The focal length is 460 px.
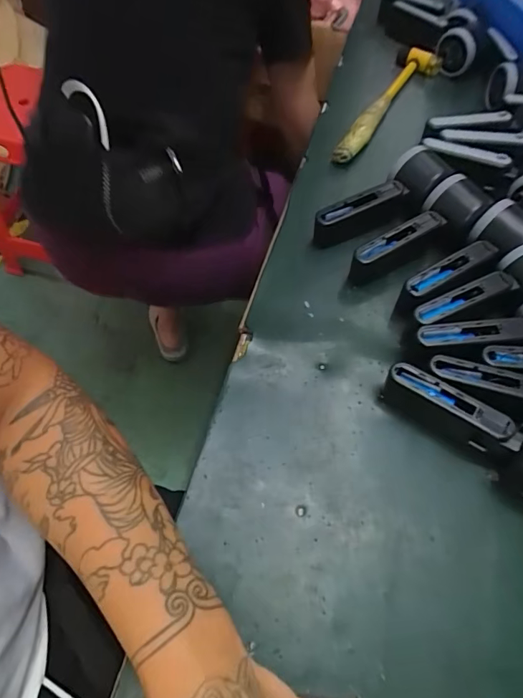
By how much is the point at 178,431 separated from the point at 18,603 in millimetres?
864

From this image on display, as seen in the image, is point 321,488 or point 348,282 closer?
point 321,488

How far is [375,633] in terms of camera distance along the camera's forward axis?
1.072 ft

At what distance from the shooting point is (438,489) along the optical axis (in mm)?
376

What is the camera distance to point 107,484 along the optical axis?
306 millimetres

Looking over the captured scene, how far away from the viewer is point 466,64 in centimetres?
63.9

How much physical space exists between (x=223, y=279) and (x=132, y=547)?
0.46 meters

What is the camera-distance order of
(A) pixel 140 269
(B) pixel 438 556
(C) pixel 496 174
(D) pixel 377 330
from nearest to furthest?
(B) pixel 438 556, (D) pixel 377 330, (C) pixel 496 174, (A) pixel 140 269

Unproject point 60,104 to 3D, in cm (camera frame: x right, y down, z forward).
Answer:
(-23.0, -28.0, 52.2)

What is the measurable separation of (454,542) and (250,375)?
0.711ft

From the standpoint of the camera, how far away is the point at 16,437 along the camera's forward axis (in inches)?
12.50

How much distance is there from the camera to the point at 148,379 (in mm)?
1265

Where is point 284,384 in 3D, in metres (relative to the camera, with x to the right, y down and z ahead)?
(0.022, 0.033, 0.425)

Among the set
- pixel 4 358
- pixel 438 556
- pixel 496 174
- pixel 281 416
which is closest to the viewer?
pixel 4 358

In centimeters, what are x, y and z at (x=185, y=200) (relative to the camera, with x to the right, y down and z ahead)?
(-9.8, -19.0, 58.2)

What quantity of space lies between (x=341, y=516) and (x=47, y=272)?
4.015ft

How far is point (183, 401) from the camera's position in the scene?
4.029 ft

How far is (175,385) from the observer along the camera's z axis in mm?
1237

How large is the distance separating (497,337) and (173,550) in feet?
1.04

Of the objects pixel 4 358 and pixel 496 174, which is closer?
pixel 4 358

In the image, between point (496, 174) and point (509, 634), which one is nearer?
point (509, 634)

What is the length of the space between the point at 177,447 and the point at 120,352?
12.21 inches

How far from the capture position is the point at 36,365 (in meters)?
0.34
